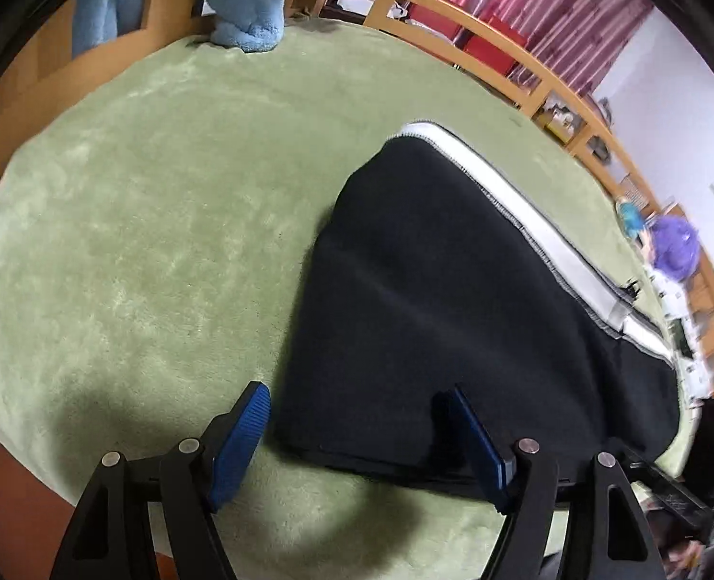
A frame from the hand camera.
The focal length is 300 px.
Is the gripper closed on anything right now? No, its blue-tipped fingers are spread open at the near edge of a dark piece of clothing.
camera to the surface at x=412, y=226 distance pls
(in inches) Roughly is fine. 7
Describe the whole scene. A black garment with a white stripe lies folded on a soft green surface that looks like a bed, with wooden rails around it. An open gripper with blue finger pads reaches in from the bottom. Behind the rails are a pink curtain, something red and some clutter, and a fuzzy blue object sits at the top left.
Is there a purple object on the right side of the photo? Yes, near the railing.
